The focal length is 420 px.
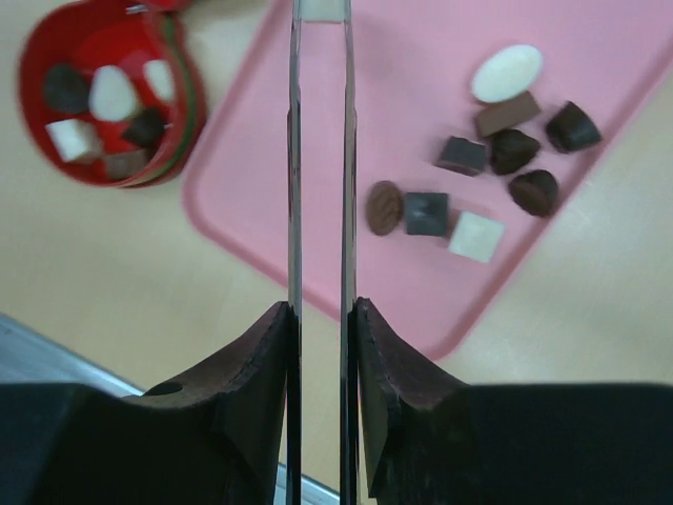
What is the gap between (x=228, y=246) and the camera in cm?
29.1

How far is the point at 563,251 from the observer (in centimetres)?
26.6

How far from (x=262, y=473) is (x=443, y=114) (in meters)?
0.232

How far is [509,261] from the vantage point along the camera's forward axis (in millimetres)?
268

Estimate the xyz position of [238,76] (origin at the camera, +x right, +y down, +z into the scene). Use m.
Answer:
(-0.064, -0.114, 0.264)

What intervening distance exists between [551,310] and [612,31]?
0.171 metres

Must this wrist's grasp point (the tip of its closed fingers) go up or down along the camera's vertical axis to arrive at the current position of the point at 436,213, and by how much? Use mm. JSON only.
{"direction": "up", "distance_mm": 45}

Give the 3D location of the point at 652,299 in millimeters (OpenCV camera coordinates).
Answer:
(202, 28, 264)

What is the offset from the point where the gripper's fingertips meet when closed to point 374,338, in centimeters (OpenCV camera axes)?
(1.4, 0.1, -4.6)

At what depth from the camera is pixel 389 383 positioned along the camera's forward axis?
0.075 meters

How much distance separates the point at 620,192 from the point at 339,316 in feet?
0.643

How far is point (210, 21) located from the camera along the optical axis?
0.879 feet

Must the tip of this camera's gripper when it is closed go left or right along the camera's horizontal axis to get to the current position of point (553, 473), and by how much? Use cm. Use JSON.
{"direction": "right", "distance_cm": 2.1}

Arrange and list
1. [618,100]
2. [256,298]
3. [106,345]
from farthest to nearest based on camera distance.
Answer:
[106,345] → [256,298] → [618,100]

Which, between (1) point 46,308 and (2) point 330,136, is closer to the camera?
(2) point 330,136

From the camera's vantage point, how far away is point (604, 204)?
0.257 m

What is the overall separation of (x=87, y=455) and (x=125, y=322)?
32.3 centimetres

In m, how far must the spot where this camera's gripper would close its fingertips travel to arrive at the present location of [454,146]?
0.144

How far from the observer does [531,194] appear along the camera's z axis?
244 millimetres

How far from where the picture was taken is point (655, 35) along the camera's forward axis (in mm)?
235

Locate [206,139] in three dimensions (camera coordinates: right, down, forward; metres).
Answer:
(-0.087, -0.077, 0.274)

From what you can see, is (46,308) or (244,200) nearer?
(244,200)

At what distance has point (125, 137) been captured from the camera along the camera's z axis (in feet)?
0.892

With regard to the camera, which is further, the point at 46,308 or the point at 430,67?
the point at 46,308

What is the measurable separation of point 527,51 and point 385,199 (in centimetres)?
11.4

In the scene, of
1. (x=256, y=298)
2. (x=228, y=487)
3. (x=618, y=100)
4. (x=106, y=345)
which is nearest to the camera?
(x=228, y=487)

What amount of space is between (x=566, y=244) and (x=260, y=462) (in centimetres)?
24.7
